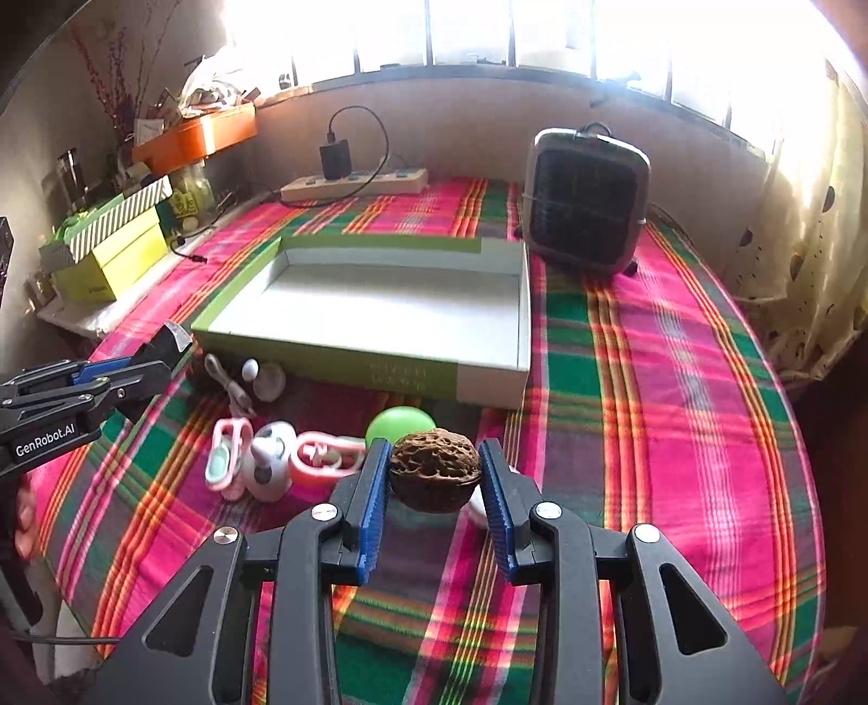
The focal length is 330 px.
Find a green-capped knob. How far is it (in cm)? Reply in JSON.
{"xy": [399, 423], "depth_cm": 15.4}
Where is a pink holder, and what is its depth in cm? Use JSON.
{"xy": [326, 456], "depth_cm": 15.2}
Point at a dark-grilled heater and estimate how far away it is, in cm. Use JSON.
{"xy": [586, 206], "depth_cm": 24.9}
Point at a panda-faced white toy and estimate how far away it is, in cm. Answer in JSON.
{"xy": [269, 461], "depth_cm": 14.9}
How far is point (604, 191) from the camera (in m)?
0.233
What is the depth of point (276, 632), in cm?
3.9
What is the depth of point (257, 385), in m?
0.197
